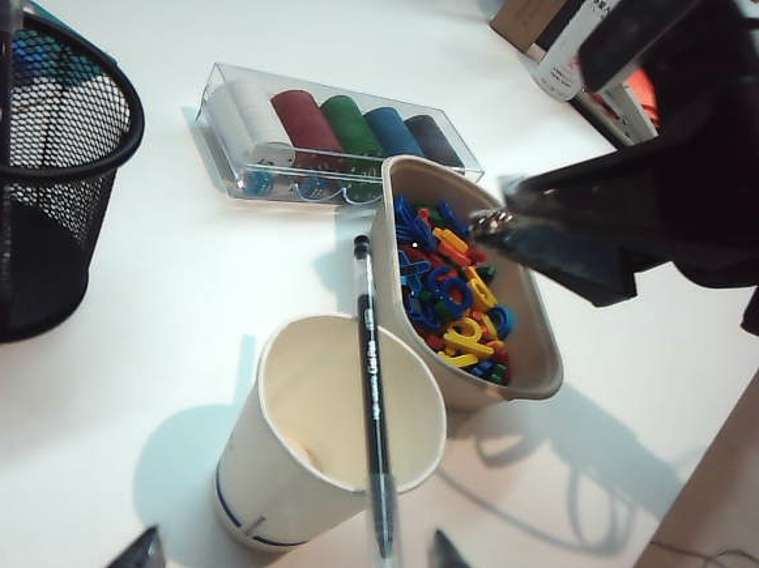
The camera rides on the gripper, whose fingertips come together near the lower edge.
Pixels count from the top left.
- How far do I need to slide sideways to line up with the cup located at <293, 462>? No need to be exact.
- Left: 0.01 metres
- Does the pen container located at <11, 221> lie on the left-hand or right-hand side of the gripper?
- Left
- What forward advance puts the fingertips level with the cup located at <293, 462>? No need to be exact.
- 0.07 metres
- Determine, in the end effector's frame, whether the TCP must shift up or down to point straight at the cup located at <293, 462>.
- Down
